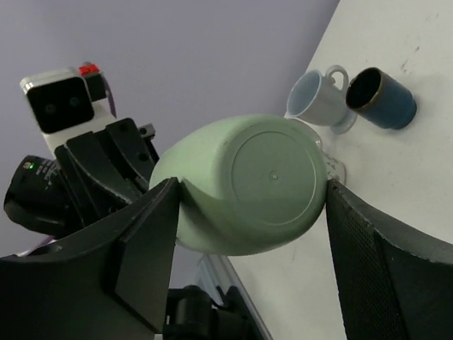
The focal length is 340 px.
Question: If you stood beside the camera facing the same way as the lens, which side is the dark blue mug on, right or left?
Answer: right

Question: Would a rightward sideways sweep of the gripper, in the camera's view, be the direction that could clip the dark blue mug?
Answer: yes

Question: If the arm drove the camera straight at either of the dark blue mug or the pale green tumbler at the same speed, which would leave more time to stop before impact?
Answer: the dark blue mug

Question: A rope from the camera is just long enough to reach the dark blue mug. Would it reach the pale green tumbler too?
Answer: yes

